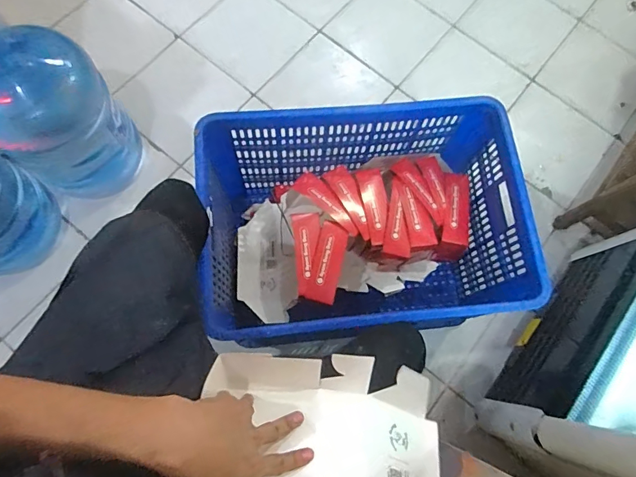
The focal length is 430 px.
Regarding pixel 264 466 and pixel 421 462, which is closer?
pixel 264 466

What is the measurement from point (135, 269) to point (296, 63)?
94.8 centimetres

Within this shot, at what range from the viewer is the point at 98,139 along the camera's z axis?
95.7 cm

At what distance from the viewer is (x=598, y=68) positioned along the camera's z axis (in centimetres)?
135.7

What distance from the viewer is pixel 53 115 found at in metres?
0.864

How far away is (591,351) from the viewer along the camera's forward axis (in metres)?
0.790

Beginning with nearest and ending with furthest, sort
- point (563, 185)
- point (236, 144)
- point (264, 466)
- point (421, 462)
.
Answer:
point (264, 466) < point (421, 462) < point (236, 144) < point (563, 185)

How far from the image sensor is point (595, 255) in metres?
0.999

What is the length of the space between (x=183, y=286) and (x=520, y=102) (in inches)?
47.36

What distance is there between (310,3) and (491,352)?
3.799 ft

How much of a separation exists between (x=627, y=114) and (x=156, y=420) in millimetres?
1529

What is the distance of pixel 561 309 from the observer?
97.5 cm

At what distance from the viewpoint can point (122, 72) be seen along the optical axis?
4.088ft

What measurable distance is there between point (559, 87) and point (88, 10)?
56.15 inches

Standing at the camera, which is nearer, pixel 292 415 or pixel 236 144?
pixel 292 415

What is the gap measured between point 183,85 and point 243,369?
1011 mm

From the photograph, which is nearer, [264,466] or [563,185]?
[264,466]

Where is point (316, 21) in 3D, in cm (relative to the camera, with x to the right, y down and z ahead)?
(-0.4, -68.6, 136.6)

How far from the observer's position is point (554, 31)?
139.8 centimetres

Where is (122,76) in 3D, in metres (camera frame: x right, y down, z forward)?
(-0.561, -0.467, 1.246)

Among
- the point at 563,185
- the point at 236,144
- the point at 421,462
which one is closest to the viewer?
the point at 421,462

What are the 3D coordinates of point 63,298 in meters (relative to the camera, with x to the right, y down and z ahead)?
(-0.296, 0.070, 0.503)

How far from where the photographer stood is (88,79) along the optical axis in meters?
0.921
